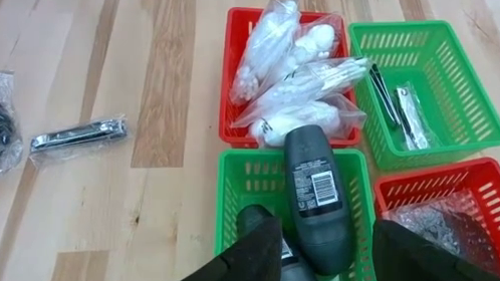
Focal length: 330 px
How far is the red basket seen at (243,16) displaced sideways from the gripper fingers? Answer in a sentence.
Measured sideways from the fingers, the position of the red basket seen at (243,16) is 62 millimeters left.

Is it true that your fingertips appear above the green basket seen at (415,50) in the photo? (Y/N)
N.

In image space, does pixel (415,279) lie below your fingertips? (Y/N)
Y.

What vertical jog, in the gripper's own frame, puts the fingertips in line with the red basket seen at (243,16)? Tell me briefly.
Move the gripper 89 millimeters up.

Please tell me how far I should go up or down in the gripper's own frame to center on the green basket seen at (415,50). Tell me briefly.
Move the gripper 58 millimeters up.

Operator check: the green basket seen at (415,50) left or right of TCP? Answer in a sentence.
Measured against the claw, the green basket seen at (415,50) lies right.

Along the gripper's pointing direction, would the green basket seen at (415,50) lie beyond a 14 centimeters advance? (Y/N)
Y

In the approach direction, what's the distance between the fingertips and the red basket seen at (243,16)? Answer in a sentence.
The approach depth from the fingertips to the red basket seen at (243,16) is about 257 millimeters.

